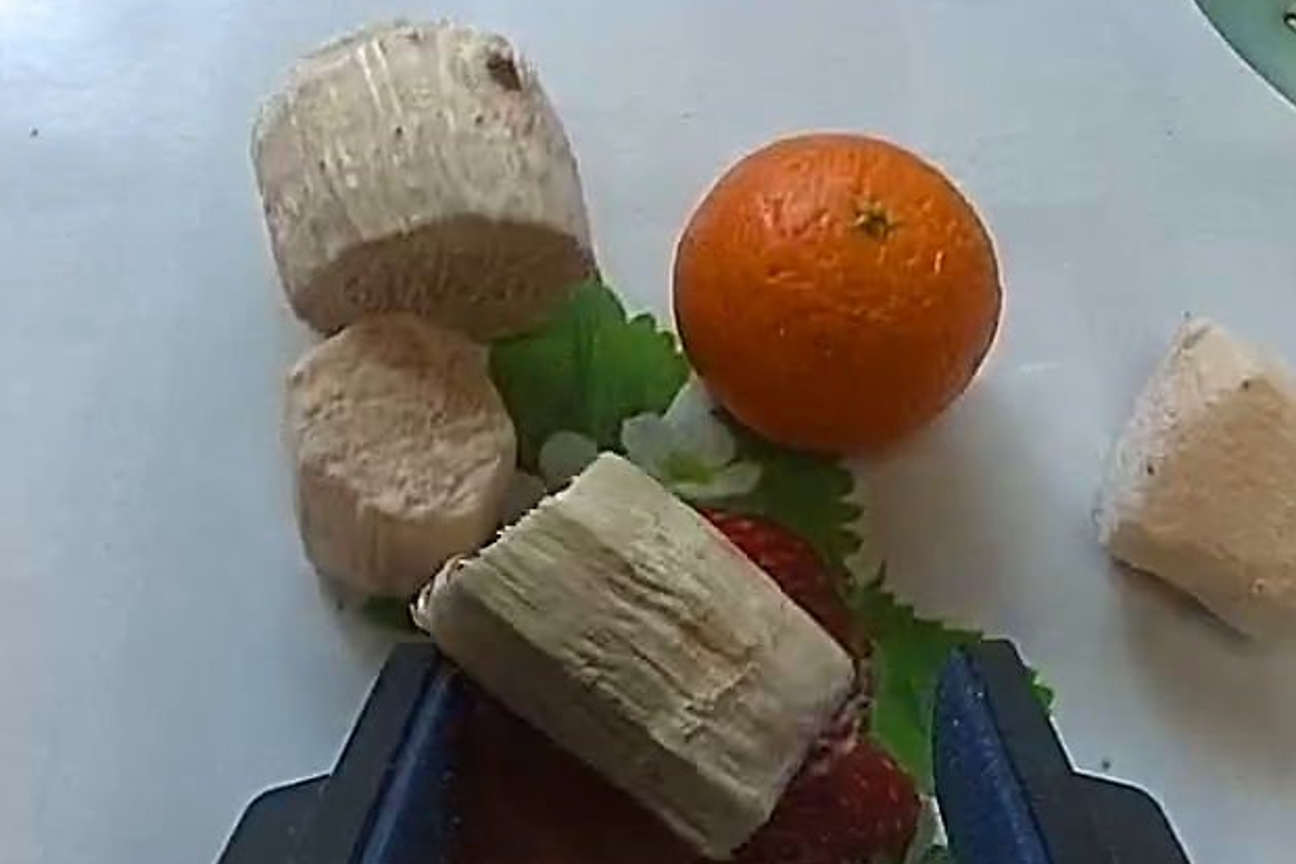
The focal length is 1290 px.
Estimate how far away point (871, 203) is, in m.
0.13
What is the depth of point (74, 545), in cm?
12.6
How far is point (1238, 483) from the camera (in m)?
0.14
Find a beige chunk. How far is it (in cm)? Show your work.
Location: (608, 616)
Endpoints: (502, 533), (803, 762)
Apparent size = sqrt((803 - 502)**2 + (762 - 533)**2) = 378 px
True size ~ 3.4 cm
Distance from the camera = focal length * true size / apparent size = 1290 * 3.4 / 378 = 11.6 cm
